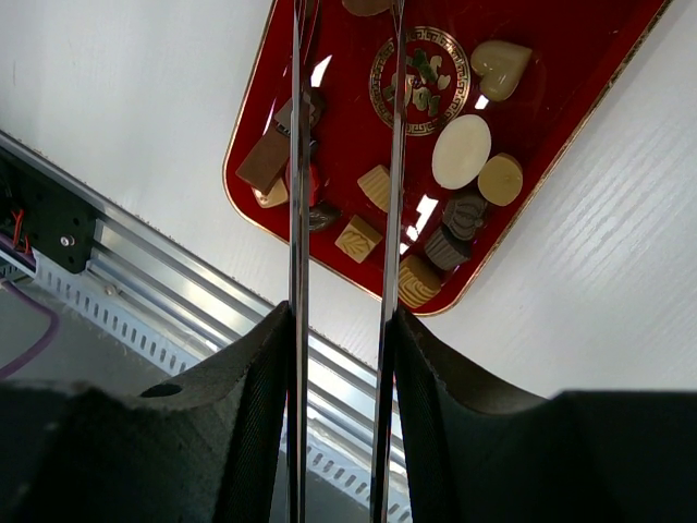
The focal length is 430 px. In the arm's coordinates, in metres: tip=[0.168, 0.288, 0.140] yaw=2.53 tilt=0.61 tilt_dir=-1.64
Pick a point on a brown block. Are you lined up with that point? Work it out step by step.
Brown block: at (359, 239)
Spot straight below the gripper: (415, 224)
Gap right in the picture ≈ -0.031 m
Gap up in the picture ≈ -0.010 m
Picture right, in the arm's axes = (cos(yaw), sin(yaw)) = (cos(2.53), sin(2.53)) = (-0.819, 0.574)
Picture up, in the arm's axes = (-sin(yaw), cos(yaw)) = (-0.574, -0.819)
Move = gap right · picture right + gap up · picture up = -0.031 · (-0.819, 0.574) + (-0.010) · (-0.574, -0.819) = (0.031, -0.010) m
Target = tip + move = (0.168, 0.288) + (0.031, -0.010) = (0.199, 0.278) m
Length of the move = √(0.031² + (-0.010)²) = 0.033 m
Lined up (within 0.02 m)? 0.033 ≥ 0.02, so no
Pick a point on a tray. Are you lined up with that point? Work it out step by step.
Tray: at (582, 43)
Spot straight below the gripper: (415, 224)
Gap right in the picture ≈ 0.073 m
Gap up in the picture ≈ 0.096 m
Picture right, in the arm's axes = (cos(yaw), sin(yaw)) = (cos(2.53), sin(2.53)) = (-0.819, 0.574)
Picture up, in the arm's axes = (-sin(yaw), cos(yaw)) = (-0.574, -0.819)
Move = gap right · picture right + gap up · picture up = 0.073 · (-0.819, 0.574) + 0.096 · (-0.574, -0.819) = (-0.115, -0.037) m
Target = tip + move = (0.168, 0.288) + (-0.115, -0.037) = (0.053, 0.251) m
Length of the move = √((-0.115)² + (-0.037)²) = 0.121 m
Lined up (within 0.02 m)? 0.121 ≥ 0.02, so no
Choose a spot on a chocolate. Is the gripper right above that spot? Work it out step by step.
Chocolate: at (447, 251)
Spot straight below the gripper: (415, 224)
Gap right in the picture ≈ 0.021 m
Gap up in the picture ≈ -0.009 m
Picture right, in the arm's axes = (cos(yaw), sin(yaw)) = (cos(2.53), sin(2.53)) = (-0.819, 0.574)
Picture up, in the arm's axes = (-sin(yaw), cos(yaw)) = (-0.574, -0.819)
Move = gap right · picture right + gap up · picture up = 0.021 · (-0.819, 0.574) + (-0.009) · (-0.574, -0.819) = (-0.012, 0.019) m
Target = tip + move = (0.168, 0.288) + (-0.012, 0.019) = (0.156, 0.307) m
Length of the move = √((-0.012)² + 0.019²) = 0.022 m
Lined up (within 0.02 m)? 0.022 ≥ 0.02, so no
